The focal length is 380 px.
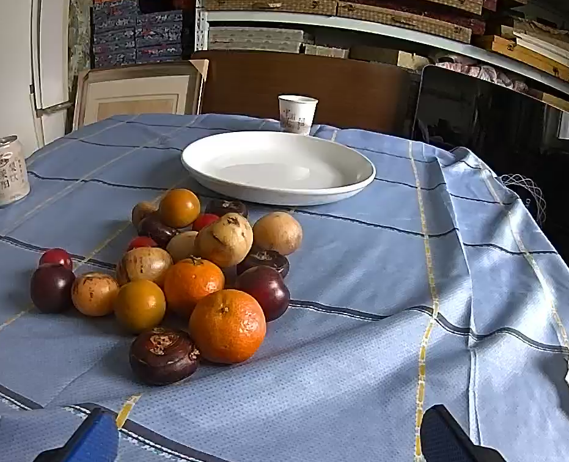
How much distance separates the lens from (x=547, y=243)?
412 mm

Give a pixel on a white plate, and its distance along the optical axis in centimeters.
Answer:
[278, 169], 55.2 centimeters

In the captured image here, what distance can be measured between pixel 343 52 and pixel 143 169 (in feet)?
4.031

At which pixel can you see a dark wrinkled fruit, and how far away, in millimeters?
[164,356], 200 millimeters

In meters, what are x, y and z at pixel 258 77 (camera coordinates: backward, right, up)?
(-1.484, -0.103, 0.647)

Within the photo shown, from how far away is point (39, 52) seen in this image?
130.4cm

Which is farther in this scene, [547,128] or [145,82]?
[145,82]

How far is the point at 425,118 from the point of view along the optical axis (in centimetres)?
133.4

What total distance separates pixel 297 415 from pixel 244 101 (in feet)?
4.923

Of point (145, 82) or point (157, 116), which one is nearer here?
point (157, 116)

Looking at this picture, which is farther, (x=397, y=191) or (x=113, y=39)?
(x=113, y=39)

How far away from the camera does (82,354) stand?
0.701ft

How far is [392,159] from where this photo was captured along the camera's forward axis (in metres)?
0.693

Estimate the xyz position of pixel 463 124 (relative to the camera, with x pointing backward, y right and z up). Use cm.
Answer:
(-129.6, 67.8, 43.6)

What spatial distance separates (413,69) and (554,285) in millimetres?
1298

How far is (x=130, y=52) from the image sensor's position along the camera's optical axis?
5.229 ft

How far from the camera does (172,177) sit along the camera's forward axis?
20.02 inches

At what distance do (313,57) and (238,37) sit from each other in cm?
34.1

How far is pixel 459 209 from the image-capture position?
49.9 cm
